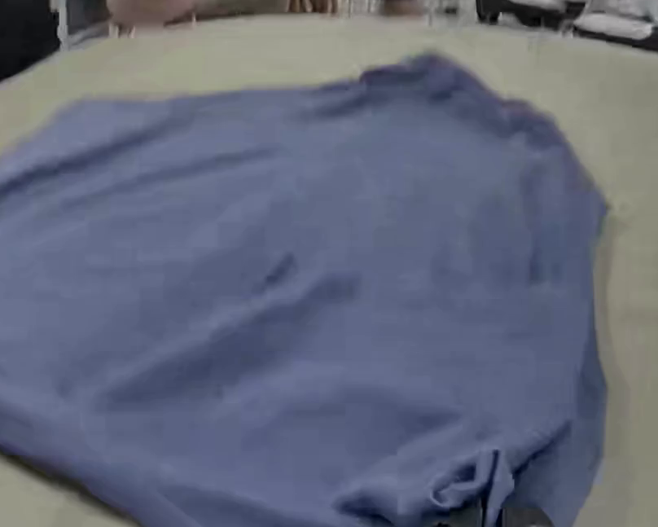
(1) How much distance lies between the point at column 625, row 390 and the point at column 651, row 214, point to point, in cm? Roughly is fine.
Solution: 18 centimetres.
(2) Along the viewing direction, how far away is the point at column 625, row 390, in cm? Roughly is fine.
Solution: 18 centimetres.
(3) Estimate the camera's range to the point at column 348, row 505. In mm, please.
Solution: 151 millimetres.
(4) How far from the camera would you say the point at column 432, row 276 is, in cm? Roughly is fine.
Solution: 24 centimetres.
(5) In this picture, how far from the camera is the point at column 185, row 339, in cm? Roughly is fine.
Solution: 22 centimetres.
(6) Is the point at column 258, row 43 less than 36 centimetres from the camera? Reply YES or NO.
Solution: NO.
